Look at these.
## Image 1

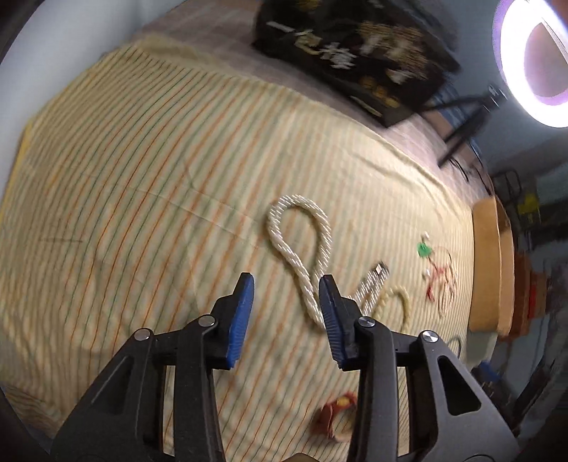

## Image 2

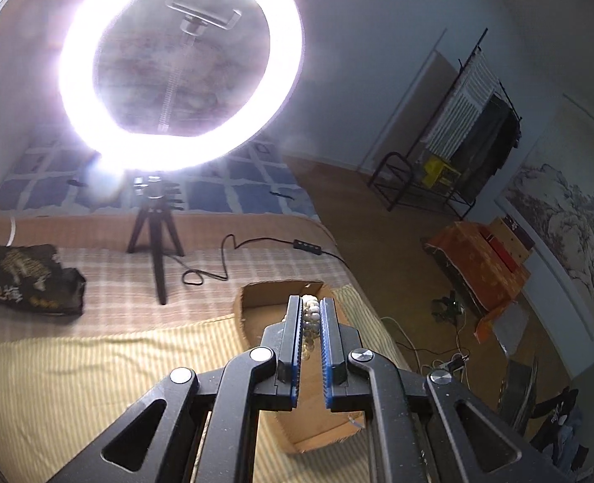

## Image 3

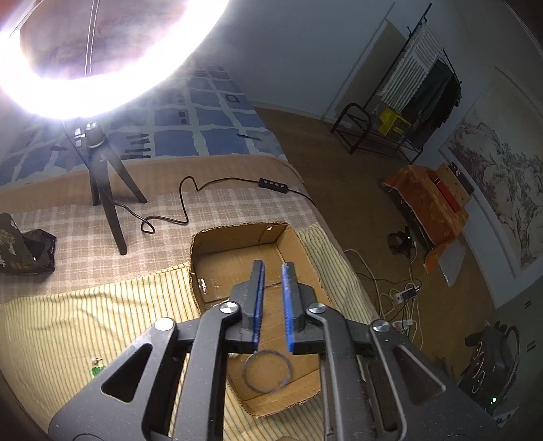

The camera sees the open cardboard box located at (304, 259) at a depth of thirteen inches.
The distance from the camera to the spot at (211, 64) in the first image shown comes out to six inches.
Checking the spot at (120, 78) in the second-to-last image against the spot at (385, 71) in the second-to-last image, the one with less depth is the spot at (120, 78) in the second-to-last image.
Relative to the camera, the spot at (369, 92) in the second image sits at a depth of sixty-five inches.
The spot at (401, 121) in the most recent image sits sixty-six inches from the camera.
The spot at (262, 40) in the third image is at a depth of forty-four inches.
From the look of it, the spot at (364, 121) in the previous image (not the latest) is seventy-three inches from the camera.
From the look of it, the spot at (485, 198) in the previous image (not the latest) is one hundred four inches from the camera.
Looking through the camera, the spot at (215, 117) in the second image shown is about ten inches away.
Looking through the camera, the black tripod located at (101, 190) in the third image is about eight inches away.
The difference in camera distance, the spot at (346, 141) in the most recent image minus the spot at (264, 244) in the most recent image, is fifty-four inches.
